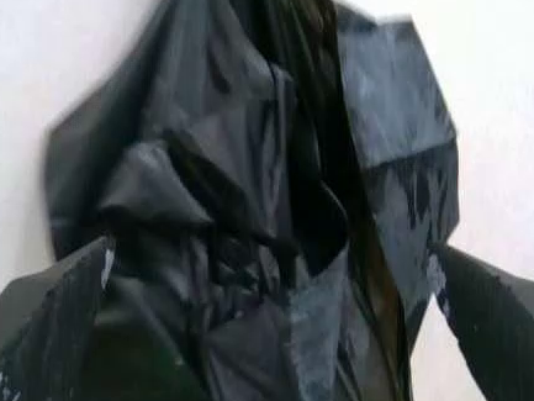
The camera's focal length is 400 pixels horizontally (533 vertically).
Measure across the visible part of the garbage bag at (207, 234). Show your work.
Actual span ≈ 26.0 cm
Edges: (53, 238), (449, 230)
Span in the image = √((449 - 53)² + (238 - 230)²) = 396 px
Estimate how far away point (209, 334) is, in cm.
25.5
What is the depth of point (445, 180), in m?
0.262
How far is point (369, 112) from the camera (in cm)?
26.6
